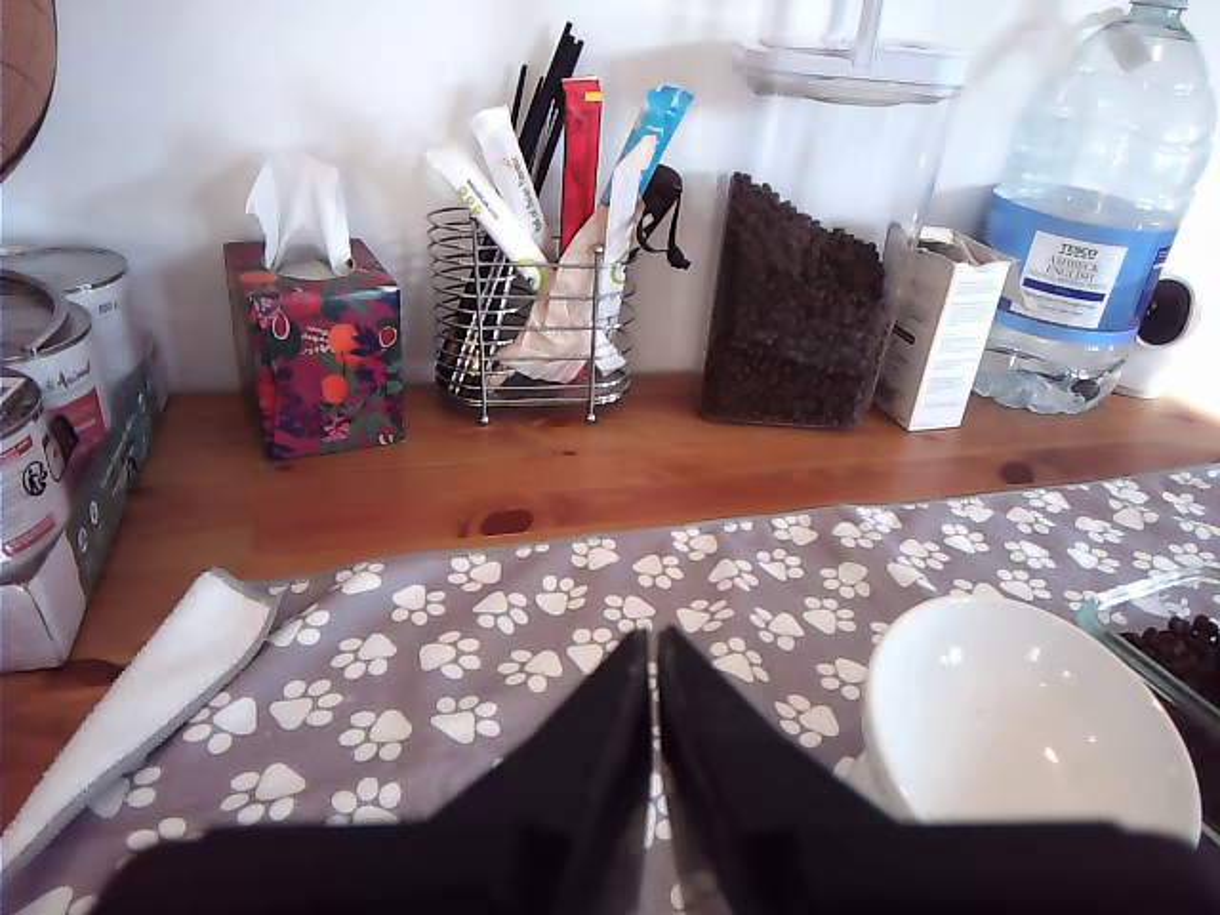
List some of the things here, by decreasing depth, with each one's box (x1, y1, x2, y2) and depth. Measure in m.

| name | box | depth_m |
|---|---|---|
| clear kibble container | [702, 36, 963, 429] | 0.747 |
| large plastic water bottle | [974, 0, 1216, 414] | 0.721 |
| white cardboard box | [875, 227, 1014, 431] | 0.668 |
| wire basket | [427, 208, 635, 425] | 0.644 |
| floral tissue box | [223, 238, 404, 459] | 0.578 |
| blue treat packet | [600, 86, 694, 206] | 0.559 |
| red treat packet | [560, 78, 602, 254] | 0.558 |
| food can | [0, 246, 141, 391] | 0.542 |
| clear kibble container | [1079, 564, 1220, 844] | 0.522 |
| food can | [0, 269, 111, 465] | 0.458 |
| gray paw print mat | [2, 465, 1220, 915] | 0.423 |
| white cardboard box | [0, 360, 164, 673] | 0.406 |
| food can | [0, 368, 76, 583] | 0.403 |
| white bowl | [852, 597, 1201, 844] | 0.376 |

